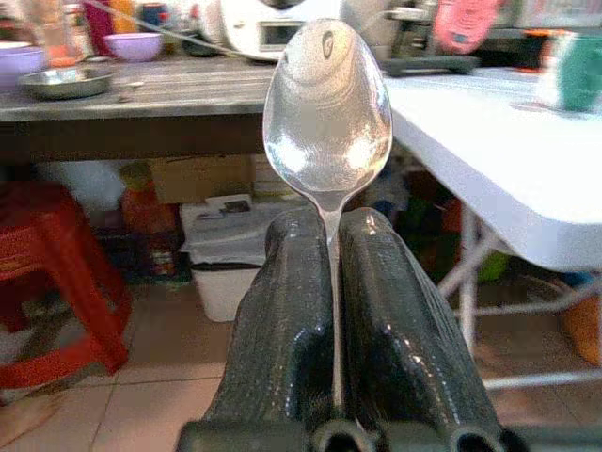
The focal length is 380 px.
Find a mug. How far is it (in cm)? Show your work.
Position in the image: (569, 85)
Endpoints: (569, 32), (569, 109)
Apparent size = 109 - 32 = 77 px
True size: about 10.1 cm
Depth = focal length * true size / apparent size = 380 * 10.1 / 77 = 49.8 cm
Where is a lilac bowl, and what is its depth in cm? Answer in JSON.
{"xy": [130, 46], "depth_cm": 98.4}
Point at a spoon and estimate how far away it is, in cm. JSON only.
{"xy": [326, 112], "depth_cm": 11.4}
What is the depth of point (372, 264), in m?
0.069
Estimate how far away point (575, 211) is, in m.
0.286
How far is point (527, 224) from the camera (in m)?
0.310
